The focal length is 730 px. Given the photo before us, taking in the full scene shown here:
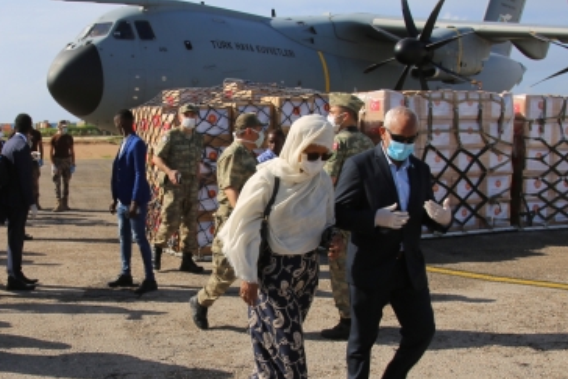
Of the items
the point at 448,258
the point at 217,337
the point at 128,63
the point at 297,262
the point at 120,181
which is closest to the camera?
the point at 297,262

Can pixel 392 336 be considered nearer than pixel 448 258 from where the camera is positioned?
Yes

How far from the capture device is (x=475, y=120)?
1212 centimetres

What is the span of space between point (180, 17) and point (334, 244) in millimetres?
12658

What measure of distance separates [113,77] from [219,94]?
3730 mm

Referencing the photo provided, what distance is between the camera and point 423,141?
38.3ft

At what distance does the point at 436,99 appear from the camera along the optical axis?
11746 mm

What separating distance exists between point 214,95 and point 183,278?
379 cm

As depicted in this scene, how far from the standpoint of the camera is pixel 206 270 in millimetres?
9259

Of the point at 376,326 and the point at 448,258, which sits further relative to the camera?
the point at 448,258

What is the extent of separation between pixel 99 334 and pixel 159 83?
31.1 ft

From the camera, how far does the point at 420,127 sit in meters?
11.5

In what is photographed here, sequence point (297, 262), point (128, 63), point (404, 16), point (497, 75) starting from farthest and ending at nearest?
point (497, 75), point (404, 16), point (128, 63), point (297, 262)

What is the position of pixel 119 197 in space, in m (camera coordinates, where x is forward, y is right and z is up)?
(7.93, -1.80, -0.08)

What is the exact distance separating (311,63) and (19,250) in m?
11.3

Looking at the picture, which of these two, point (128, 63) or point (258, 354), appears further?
point (128, 63)

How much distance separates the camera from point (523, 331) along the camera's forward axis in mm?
6578

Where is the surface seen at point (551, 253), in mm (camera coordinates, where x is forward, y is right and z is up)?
(10730, 3790, -905)

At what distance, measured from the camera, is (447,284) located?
28.0 feet

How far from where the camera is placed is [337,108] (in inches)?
265

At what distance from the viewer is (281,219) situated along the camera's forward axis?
4.02 metres

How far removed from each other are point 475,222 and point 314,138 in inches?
356

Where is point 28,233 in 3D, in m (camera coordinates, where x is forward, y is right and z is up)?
(12.29, -4.35, -0.75)
